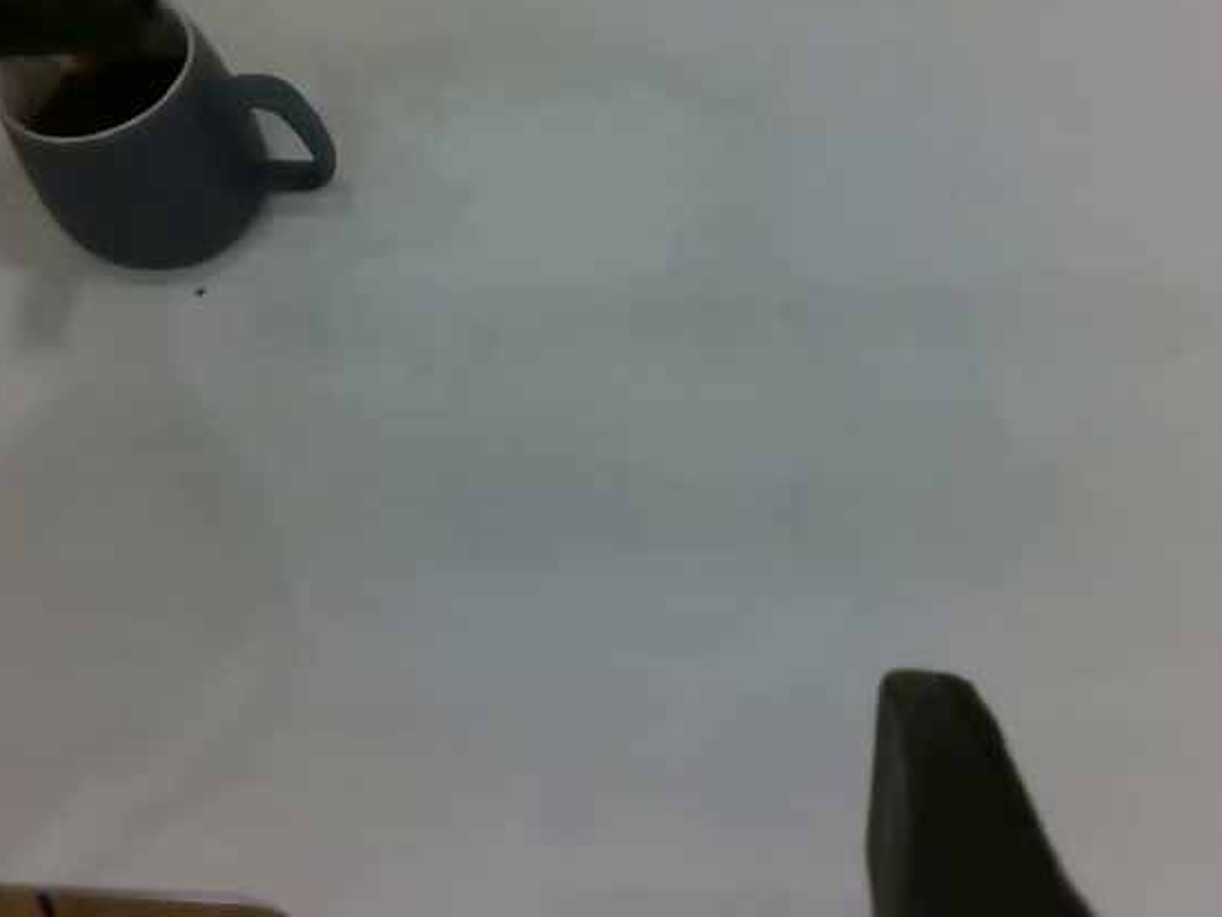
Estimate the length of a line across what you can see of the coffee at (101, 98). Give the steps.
Real span: about 5.9 cm
Opposite edges: (38, 114), (174, 80)
Apparent span = sqrt((174 - 38)^2 + (114 - 80)^2) = 140 px
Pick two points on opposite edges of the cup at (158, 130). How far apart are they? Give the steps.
Real span: about 10.3 cm
Opposite edges: (40, 197), (259, 74)
Apparent span = sqrt((259 - 40)^2 + (197 - 74)^2) = 251 px
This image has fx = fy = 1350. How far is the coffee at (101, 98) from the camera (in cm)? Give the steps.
Distance = focal length * real span / apparent span = 1350 * 5.9 / 140 = 56.9 cm
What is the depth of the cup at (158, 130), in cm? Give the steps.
Distance = focal length * real span / apparent span = 1350 * 10.3 / 251 = 55.4 cm
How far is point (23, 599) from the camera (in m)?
0.524
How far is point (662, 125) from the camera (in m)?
0.623
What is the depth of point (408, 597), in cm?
51.4
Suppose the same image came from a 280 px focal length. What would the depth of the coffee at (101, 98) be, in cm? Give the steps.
Distance = focal length * real span / apparent span = 280 * 5.9 / 140 = 11.8 cm
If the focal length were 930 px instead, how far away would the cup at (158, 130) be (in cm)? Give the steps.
Distance = focal length * real span / apparent span = 930 * 10.3 / 251 = 38.2 cm
